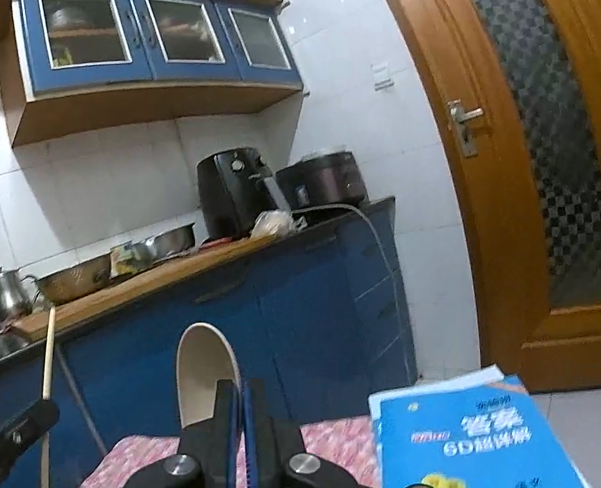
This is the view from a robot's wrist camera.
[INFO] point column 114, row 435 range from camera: 57.0cm
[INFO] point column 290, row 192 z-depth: 137.4cm
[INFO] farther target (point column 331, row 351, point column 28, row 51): point column 331, row 351
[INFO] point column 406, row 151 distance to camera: 136.3cm
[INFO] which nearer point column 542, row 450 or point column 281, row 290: point column 542, row 450
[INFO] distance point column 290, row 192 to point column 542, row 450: 118.8cm
